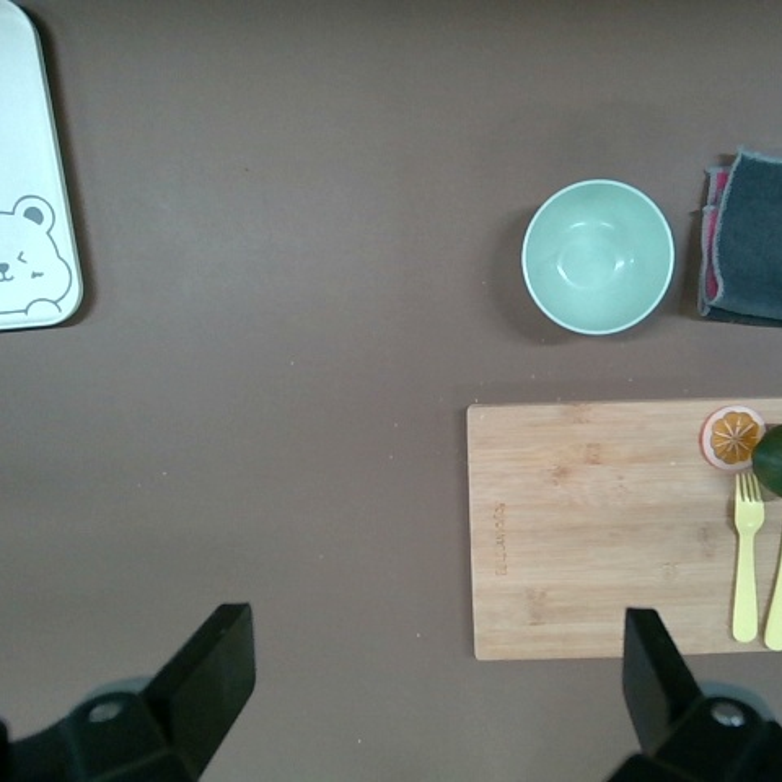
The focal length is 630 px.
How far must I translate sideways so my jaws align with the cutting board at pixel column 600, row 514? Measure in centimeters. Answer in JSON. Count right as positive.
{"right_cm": 11.6}
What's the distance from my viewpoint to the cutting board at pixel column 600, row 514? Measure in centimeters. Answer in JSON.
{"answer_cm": 56.2}
